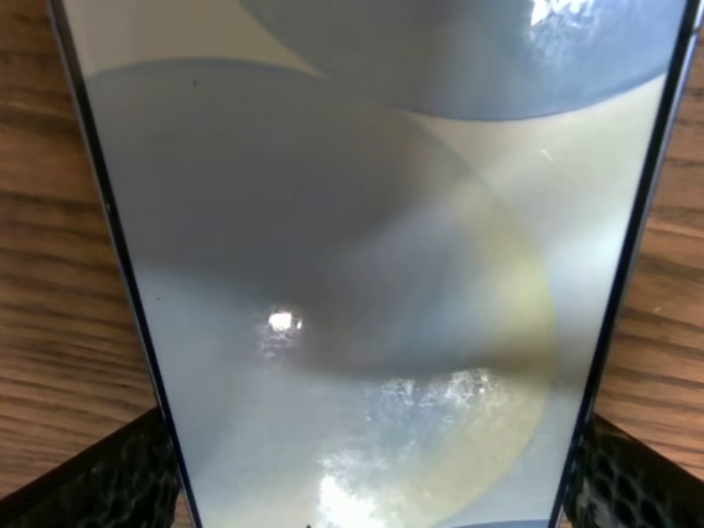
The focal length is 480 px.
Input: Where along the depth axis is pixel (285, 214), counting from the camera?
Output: 6.9cm
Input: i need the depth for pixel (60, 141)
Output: 7.3cm
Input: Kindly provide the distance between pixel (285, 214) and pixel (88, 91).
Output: 2.9cm
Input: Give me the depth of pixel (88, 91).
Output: 6.3cm
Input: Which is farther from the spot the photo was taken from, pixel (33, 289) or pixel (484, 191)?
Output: pixel (33, 289)
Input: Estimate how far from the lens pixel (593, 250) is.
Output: 6.8cm
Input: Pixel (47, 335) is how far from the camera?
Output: 9.0cm
